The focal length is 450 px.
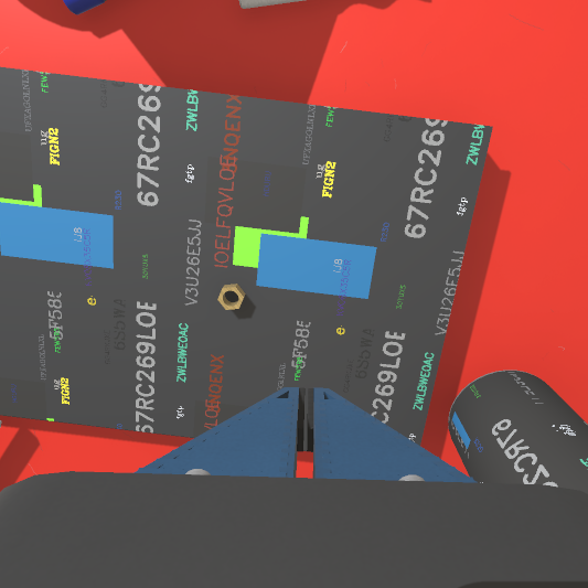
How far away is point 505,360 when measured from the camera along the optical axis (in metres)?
0.215

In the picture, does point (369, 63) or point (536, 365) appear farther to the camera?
point (536, 365)

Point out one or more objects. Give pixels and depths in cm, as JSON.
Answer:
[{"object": "nut", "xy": [226, 301], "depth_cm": 19.3}, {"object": "can", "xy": [526, 436], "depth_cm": 16.8}, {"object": "book", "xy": [200, 216], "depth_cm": 18.5}]

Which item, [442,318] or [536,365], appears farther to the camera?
[536,365]

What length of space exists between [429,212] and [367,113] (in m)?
0.045

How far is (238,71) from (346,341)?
121 millimetres

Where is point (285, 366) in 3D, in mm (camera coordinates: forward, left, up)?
(203, 4, -33)

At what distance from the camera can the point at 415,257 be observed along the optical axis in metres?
0.186

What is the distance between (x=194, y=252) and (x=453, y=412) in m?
0.141

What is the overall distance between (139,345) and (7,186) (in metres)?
0.083

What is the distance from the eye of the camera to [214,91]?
18.6 cm

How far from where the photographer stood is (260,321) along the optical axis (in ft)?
0.647

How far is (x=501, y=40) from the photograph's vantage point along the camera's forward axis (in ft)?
0.576

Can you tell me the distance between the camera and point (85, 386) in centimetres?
21.1

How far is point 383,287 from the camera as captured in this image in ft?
0.624

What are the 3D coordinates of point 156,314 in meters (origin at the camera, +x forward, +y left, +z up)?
(0.198, 0.060, -0.009)

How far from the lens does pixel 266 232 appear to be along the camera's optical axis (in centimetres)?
18.5

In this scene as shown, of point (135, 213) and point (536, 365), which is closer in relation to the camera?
point (135, 213)
